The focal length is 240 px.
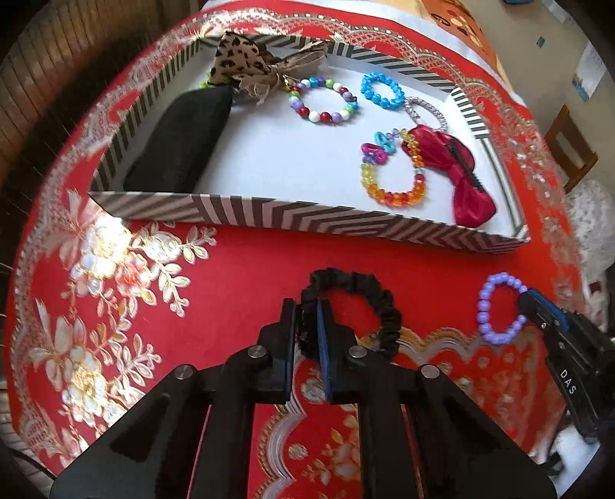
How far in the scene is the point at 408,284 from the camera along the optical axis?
14.7 centimetres

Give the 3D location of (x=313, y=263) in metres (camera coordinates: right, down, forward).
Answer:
(0.005, 0.007, 0.143)

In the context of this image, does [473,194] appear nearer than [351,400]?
No

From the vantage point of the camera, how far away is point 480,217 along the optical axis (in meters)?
0.155

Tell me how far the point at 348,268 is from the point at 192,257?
9.7cm

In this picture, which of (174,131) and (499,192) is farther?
(499,192)

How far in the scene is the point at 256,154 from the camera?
161 millimetres

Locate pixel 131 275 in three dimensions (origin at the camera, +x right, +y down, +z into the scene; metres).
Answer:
(-0.112, 0.016, 0.124)

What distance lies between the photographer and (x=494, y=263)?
165mm

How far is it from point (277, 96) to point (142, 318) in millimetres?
211

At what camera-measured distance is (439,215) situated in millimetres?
168

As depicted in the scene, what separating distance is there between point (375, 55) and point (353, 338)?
0.961 feet

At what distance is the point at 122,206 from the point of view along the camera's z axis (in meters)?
0.111

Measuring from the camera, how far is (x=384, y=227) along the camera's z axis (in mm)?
129

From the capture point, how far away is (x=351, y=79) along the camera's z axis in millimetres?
214

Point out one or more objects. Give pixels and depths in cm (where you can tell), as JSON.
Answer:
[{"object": "silver band", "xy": [431, 109]}, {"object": "red embroidered cloth", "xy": [238, 269], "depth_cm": 13.6}, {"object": "striped tray", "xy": [292, 219], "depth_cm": 12.5}, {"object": "blue bracelet", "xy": [381, 90]}, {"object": "multicoloured bead bracelet", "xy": [323, 100]}, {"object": "black pouch", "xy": [181, 142], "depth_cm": 12.4}]

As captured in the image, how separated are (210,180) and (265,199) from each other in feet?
0.222

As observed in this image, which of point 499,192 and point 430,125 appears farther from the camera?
point 430,125
